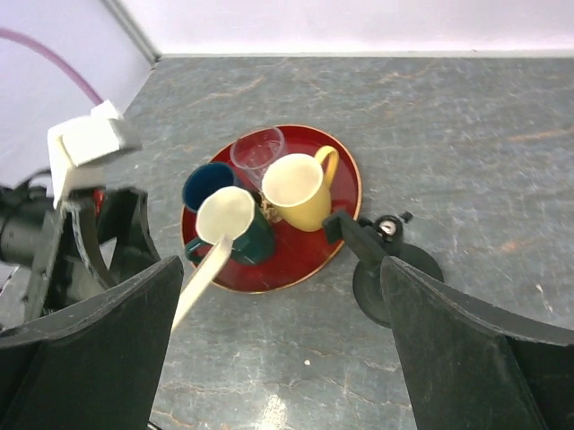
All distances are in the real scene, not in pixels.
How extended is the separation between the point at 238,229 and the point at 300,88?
1.251ft

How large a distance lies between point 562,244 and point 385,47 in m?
0.462

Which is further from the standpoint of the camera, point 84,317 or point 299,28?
point 299,28

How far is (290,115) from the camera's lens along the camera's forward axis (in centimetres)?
66.2

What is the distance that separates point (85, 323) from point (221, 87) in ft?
2.498

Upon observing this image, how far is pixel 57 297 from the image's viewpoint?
0.782ft

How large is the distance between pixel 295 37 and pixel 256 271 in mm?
512

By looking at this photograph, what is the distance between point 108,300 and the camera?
0.315 feet

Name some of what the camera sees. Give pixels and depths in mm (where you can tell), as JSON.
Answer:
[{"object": "blue mug", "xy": [207, 184], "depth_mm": 550}, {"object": "green mug", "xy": [235, 228], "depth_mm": 433}, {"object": "phone", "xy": [202, 279], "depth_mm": 263}, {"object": "yellow cup", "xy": [296, 188], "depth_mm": 447}, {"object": "stand", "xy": [369, 291], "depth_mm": 447}, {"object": "clear glass", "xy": [257, 148]}]

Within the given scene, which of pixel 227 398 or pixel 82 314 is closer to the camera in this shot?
pixel 82 314

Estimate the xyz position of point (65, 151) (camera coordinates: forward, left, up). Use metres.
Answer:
(0.243, 0.154, 0.045)

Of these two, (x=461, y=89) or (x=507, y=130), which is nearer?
(x=507, y=130)

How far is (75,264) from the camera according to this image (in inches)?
9.49

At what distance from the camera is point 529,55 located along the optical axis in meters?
0.554

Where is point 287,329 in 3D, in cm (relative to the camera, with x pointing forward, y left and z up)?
(47.2, -0.3, -15.3)

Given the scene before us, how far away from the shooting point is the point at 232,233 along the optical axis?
1.416 ft

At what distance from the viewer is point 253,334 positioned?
1.586 feet

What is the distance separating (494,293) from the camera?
0.413m
